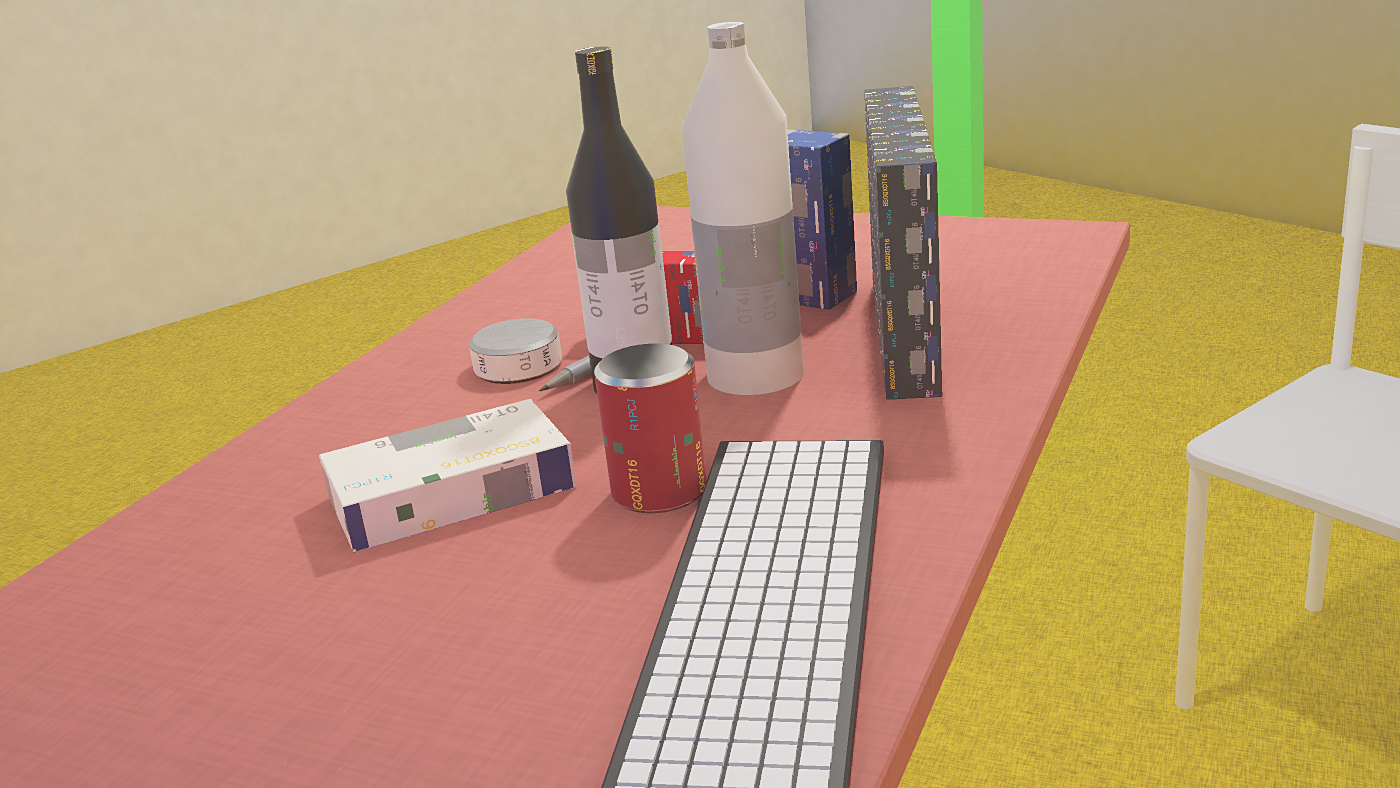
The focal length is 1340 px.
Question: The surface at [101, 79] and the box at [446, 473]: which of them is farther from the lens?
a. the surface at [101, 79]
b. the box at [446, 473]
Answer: a

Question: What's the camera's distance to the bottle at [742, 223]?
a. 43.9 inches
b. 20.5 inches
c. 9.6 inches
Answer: a

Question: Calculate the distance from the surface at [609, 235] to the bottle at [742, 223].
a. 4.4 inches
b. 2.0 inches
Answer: a

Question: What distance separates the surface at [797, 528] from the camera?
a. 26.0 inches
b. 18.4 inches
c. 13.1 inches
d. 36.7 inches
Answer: d

